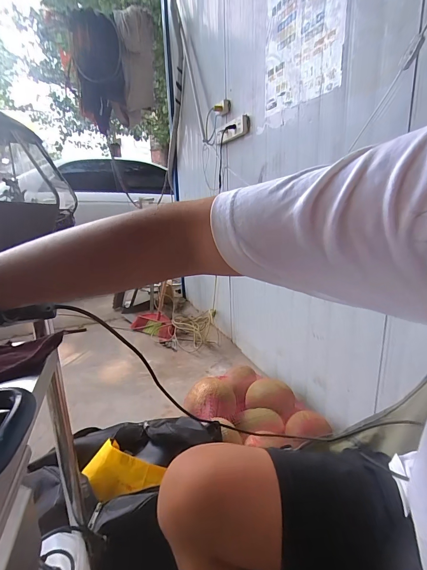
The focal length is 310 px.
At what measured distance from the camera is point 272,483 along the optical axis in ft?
1.337

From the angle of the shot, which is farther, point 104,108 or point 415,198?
point 104,108

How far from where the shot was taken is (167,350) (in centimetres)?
185.2

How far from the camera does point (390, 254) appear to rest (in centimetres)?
21.7

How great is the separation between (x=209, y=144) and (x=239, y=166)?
0.302m

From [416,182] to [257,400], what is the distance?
3.549ft

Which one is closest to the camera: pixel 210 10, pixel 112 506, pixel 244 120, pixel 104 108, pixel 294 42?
pixel 112 506

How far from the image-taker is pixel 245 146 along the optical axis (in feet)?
4.541

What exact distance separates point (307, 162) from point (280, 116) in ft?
0.860

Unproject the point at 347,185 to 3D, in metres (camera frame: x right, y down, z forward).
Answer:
(0.092, -0.068, 0.212)

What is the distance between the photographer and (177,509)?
0.374 m

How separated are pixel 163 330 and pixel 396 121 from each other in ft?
5.360

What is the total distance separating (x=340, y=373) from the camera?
979 mm

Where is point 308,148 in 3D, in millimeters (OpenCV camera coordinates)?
(308, -442, 1011)

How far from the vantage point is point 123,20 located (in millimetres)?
2092

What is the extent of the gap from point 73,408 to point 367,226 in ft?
4.863

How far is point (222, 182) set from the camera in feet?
4.965

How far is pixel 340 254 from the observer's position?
0.229m

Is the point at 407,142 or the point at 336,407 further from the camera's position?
the point at 336,407

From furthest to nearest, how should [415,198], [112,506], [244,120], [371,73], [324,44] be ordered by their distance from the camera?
[244,120], [324,44], [371,73], [112,506], [415,198]

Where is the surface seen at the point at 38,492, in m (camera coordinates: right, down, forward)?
(-0.375, 0.444, 0.665)

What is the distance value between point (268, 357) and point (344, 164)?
1.269 m

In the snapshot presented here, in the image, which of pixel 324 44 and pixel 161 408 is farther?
pixel 161 408
